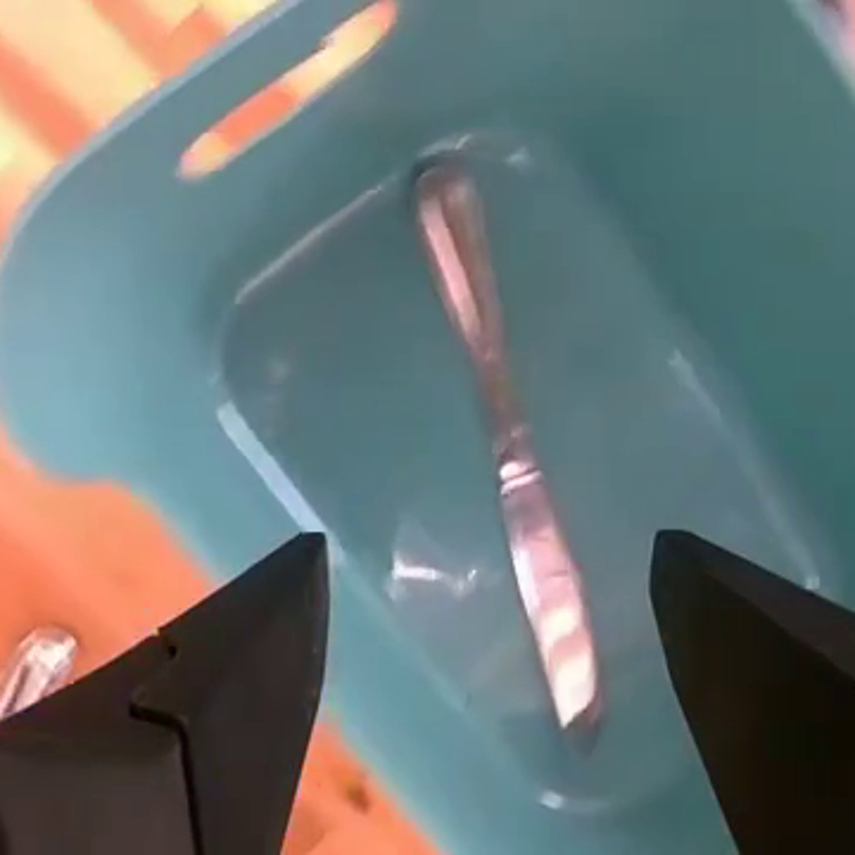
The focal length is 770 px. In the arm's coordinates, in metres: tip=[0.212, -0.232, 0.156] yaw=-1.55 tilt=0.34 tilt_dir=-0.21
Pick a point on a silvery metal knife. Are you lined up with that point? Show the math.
Silvery metal knife: pixel (507, 476)
Going straight down, the gripper lands at: (422, 470)
Offset right in the image ~ 0.031 m
Offset up in the image ~ -0.003 m
Image right, in the arm's axes = (cos(yaw), sin(yaw)) = (cos(-1.55), sin(-1.55)) = (0.021, -1.000)
Image up, in the arm's axes = (-sin(yaw), cos(yaw)) = (1.000, 0.021)
Move = offset right * image right + offset up * image up = 0.031 * (0.021, -1.000) + (-0.003) * (1.000, 0.021) = (-0.002, -0.031) m
Target = tip + move = (0.212, -0.232) + (-0.002, -0.031) = (0.210, -0.263) m
Length of the move = sqrt((-0.002)**2 + (-0.031)**2) = 0.031 m
Lined up (within 0.02 m)? 0.031 >= 0.02, so no
